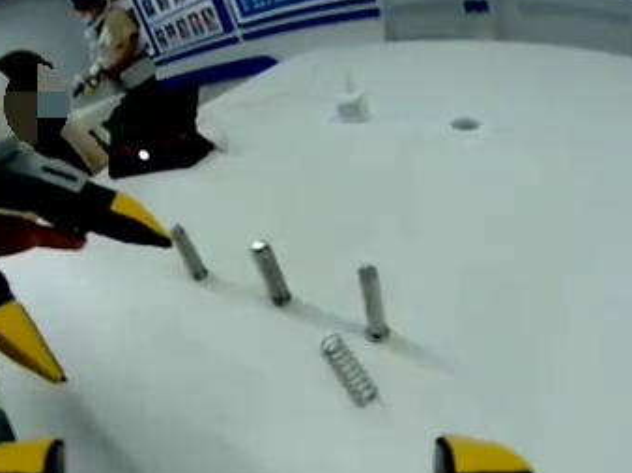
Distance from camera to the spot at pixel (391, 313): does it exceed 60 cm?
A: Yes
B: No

B

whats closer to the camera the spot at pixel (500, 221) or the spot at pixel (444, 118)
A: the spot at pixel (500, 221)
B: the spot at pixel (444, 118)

A

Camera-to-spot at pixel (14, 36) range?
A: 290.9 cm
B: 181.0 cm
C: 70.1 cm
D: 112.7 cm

A

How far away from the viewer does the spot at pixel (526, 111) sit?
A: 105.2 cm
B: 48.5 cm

B

